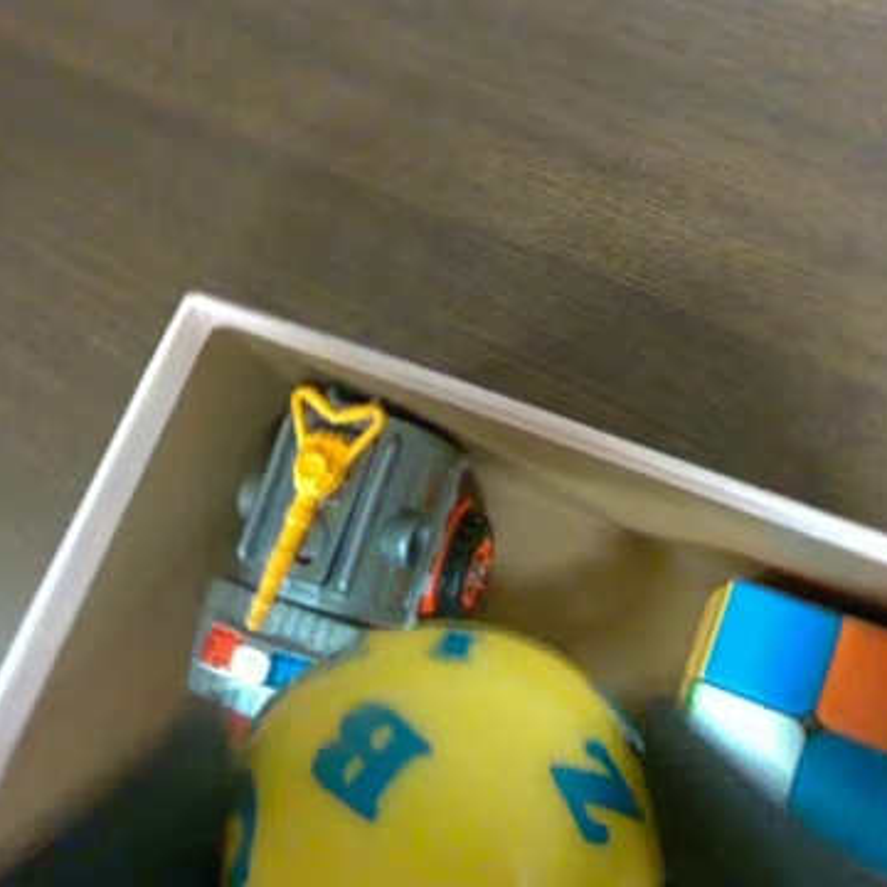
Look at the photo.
what sideways move puts the gripper in line with the colour cube at pixel (819, 691) in centimetres? Write numbers in words.
Eight centimetres to the right
How far is the yellow ball from my fingertips in centimetres? Write numbers in words.
Two centimetres
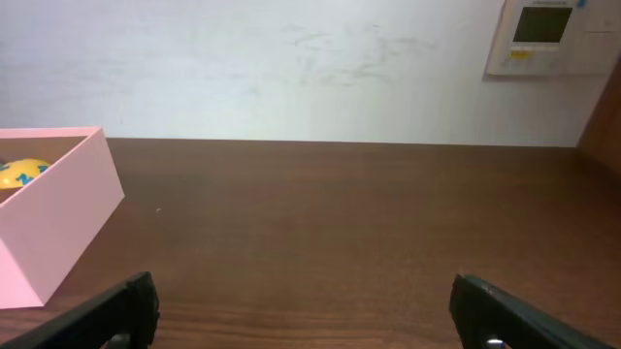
what sideways move puts the gripper in line with the yellow ball in centimetres? Write numbers in words.
Thirty-four centimetres to the left
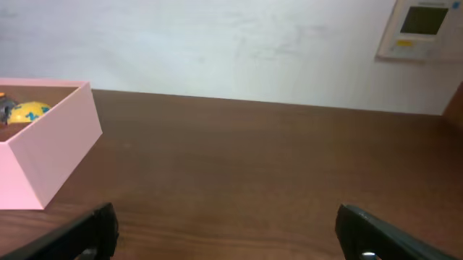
what sideways move puts the gripper in line with the yellow ball in centimetres? Write numbers in words.
Thirty-two centimetres to the left
